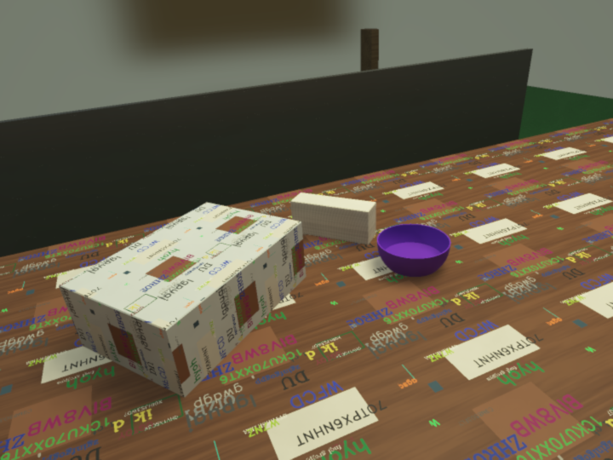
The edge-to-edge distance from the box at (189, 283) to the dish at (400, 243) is 8.3 cm.
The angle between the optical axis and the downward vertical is 63 degrees.
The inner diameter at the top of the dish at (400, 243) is 7.7 cm.
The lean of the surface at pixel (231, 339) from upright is 0 degrees.
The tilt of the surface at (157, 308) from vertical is 90 degrees.
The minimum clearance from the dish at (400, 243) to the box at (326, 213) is 2.3 cm.
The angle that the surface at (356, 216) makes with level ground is 90 degrees.
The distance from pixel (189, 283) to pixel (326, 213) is 22.9 cm.
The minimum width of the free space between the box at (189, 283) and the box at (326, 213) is 8.5 cm.
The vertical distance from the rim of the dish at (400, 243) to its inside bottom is 2.2 cm.
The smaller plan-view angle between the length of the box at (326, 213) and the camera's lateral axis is 26 degrees.
